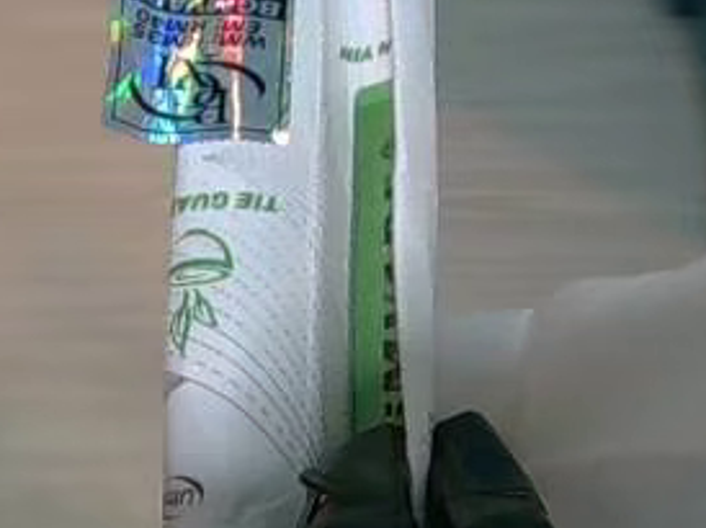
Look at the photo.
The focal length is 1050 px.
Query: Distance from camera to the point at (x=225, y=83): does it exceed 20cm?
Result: no
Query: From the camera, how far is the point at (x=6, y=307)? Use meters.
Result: 0.860m
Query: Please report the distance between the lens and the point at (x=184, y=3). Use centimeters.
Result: 12.8cm
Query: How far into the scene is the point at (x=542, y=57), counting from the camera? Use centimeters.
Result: 93.9cm
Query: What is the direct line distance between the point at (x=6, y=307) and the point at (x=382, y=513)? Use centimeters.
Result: 83.5cm
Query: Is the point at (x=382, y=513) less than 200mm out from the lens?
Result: yes
